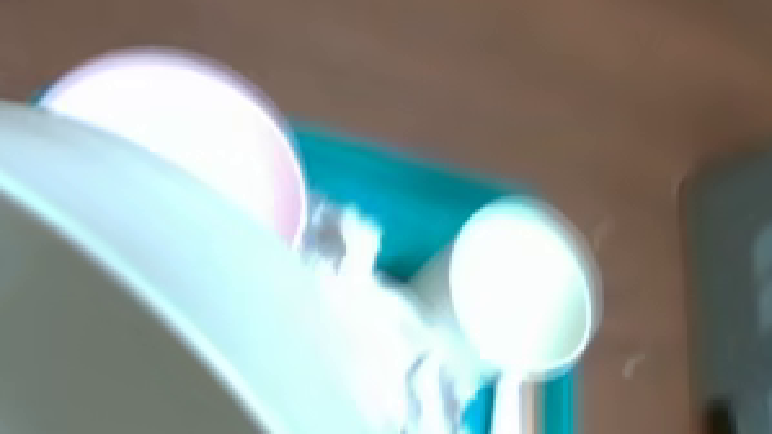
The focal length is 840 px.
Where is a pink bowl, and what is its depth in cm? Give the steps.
Location: (166, 96)
Endpoints: (91, 62), (303, 180)
Size in the image = √((303 - 91)² + (180 - 62)²) = 243 px
Real size ≈ 10.4 cm
Distance = focal length · real size / size in the image = 840 · 10.4 / 243 = 36.0 cm
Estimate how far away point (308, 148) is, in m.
0.435
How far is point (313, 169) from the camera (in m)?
0.439
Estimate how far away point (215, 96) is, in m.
0.385
